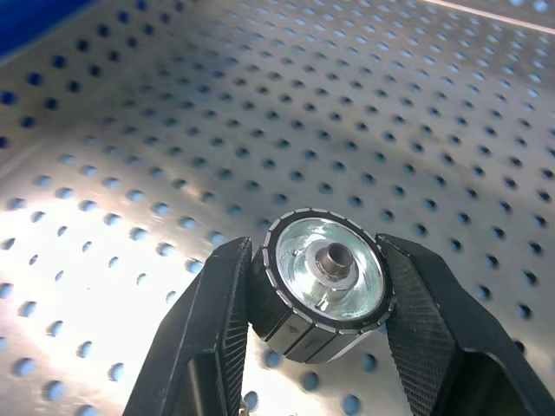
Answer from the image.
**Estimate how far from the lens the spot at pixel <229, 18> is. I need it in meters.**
0.249 m.

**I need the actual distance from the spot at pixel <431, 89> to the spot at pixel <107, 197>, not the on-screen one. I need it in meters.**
0.204 m.

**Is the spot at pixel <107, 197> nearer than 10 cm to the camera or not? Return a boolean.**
False

